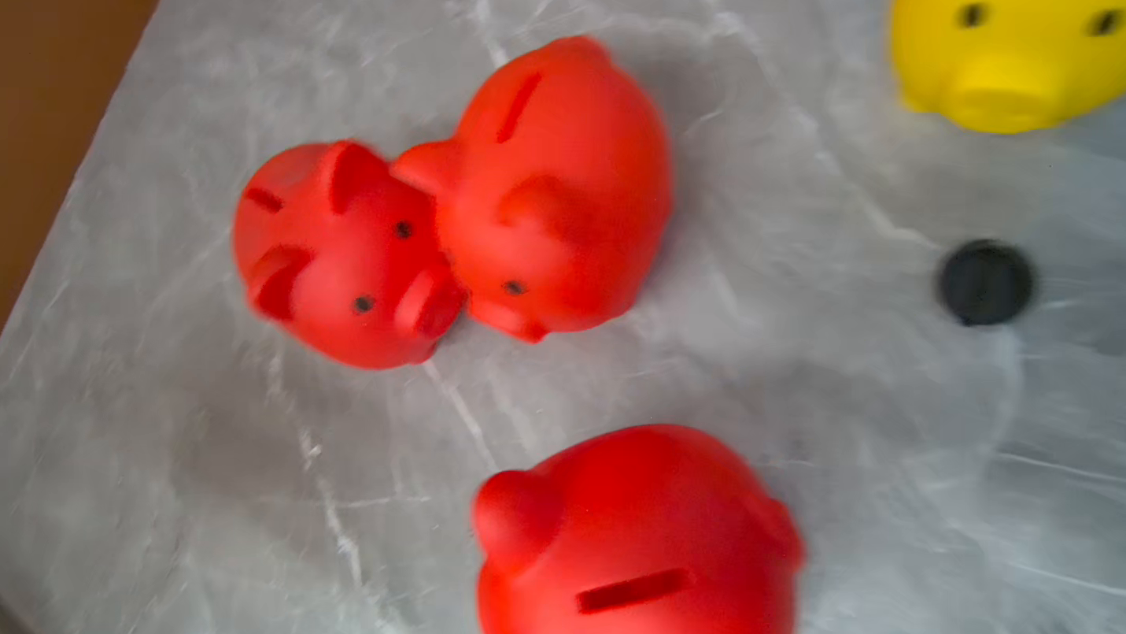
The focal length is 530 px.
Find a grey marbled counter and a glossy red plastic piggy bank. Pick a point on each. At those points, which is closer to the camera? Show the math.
Grey marbled counter: pixel (1082, 565), depth ≈ 20.1 cm
Glossy red plastic piggy bank: pixel (632, 550), depth ≈ 15.7 cm
Compare the depths: 15.7 < 20.1
Answer: glossy red plastic piggy bank
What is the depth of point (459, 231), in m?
0.213
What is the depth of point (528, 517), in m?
0.162
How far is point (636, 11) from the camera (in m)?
0.322
